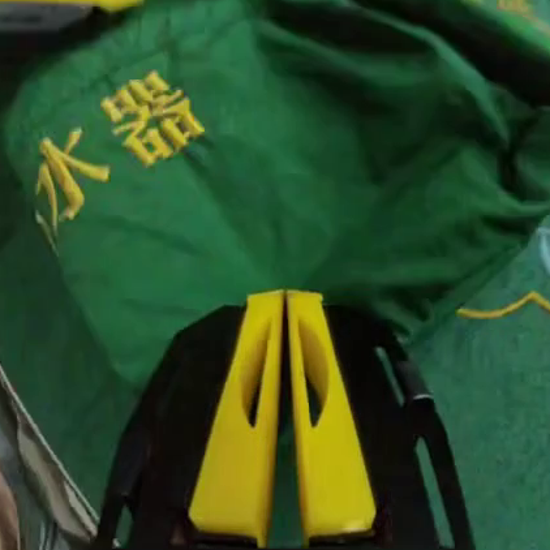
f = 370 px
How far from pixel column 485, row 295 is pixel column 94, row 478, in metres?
0.303 m
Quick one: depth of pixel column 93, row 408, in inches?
9.8 in
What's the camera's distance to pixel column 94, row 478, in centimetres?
23.8 cm
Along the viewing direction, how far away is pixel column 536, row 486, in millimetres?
150 mm
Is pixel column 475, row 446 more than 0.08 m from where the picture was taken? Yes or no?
yes
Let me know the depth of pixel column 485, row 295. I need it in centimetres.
18.6 cm
